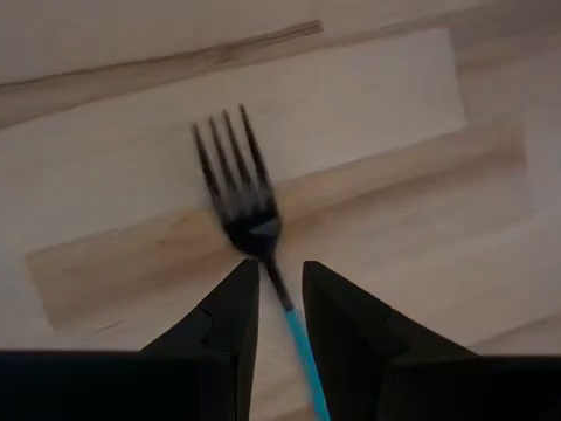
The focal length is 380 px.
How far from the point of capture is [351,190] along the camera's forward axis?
154 mm

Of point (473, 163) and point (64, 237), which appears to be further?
point (473, 163)

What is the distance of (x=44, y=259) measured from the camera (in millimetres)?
128

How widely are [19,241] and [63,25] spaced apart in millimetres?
76

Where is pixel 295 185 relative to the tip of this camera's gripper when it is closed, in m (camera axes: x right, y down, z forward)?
(0.004, -0.030, 0.038)

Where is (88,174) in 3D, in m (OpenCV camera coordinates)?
(-0.068, -0.013, 0.128)

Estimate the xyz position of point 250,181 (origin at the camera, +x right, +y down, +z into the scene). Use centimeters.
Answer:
(-1.1, -1.1, 14.3)

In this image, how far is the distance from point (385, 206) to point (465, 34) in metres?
0.08

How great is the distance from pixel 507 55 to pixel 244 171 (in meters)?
0.12

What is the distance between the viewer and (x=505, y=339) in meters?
0.18

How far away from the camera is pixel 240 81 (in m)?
0.14

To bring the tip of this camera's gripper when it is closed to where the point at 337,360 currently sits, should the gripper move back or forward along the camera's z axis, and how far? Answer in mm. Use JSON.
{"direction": "back", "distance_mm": 32}

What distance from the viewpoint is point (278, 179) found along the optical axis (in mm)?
146

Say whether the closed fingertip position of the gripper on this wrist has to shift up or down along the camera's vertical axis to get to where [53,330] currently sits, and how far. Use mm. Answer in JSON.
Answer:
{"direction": "down", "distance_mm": 24}

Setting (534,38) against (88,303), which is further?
(534,38)

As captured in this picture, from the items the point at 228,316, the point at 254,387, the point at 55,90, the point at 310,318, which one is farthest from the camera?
the point at 254,387

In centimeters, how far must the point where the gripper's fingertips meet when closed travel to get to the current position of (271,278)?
4.0

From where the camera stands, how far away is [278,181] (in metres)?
0.15

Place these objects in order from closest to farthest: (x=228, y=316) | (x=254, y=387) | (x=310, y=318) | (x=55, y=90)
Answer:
(x=228, y=316) < (x=310, y=318) < (x=55, y=90) < (x=254, y=387)

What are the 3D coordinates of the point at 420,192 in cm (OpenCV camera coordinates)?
(5.8, -0.8, 16.2)

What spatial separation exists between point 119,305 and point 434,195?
134mm

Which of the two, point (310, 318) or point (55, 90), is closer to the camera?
point (310, 318)

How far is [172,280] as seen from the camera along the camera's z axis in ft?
0.46

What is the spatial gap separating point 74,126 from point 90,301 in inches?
2.48

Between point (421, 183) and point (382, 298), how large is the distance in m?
0.05

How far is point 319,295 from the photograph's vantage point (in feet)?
0.28

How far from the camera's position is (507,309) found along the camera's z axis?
0.591 feet
